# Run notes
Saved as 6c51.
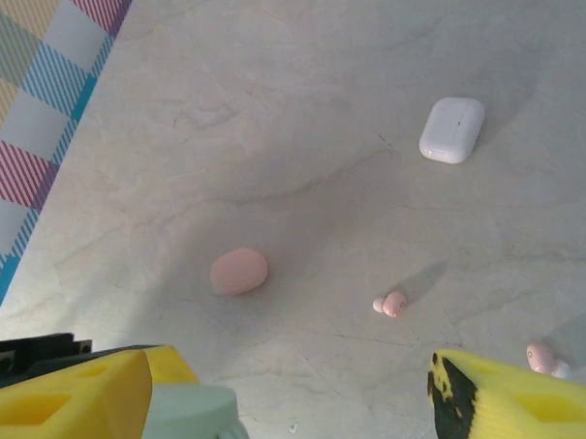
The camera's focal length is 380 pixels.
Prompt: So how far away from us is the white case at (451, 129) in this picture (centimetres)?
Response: 32.5

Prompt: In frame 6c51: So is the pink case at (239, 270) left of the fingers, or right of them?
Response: left

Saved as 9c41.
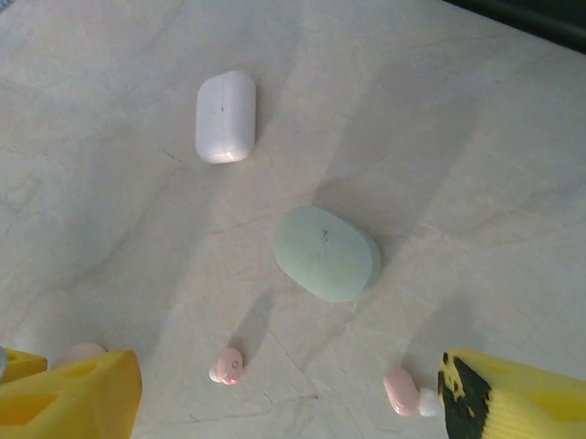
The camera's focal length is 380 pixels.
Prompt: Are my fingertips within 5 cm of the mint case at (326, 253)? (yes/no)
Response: No.

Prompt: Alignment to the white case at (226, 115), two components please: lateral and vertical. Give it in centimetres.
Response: left: 3.8 and up: 2.9

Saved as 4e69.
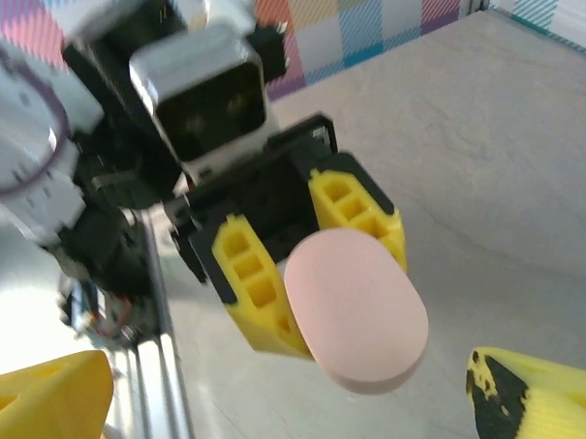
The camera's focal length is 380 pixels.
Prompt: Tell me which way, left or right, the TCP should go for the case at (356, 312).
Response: right

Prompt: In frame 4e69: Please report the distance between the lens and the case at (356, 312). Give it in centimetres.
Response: 12.5

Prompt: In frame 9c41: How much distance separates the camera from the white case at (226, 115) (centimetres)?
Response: 24.1

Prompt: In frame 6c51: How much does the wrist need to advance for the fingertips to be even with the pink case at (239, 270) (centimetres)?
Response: 25.1

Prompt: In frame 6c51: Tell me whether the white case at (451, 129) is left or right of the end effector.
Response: right

